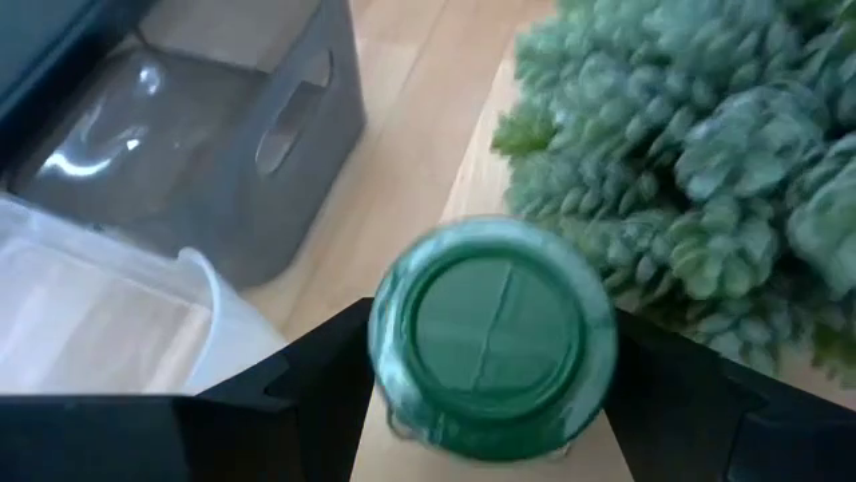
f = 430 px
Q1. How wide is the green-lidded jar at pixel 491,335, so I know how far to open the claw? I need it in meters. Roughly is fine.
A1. 0.04

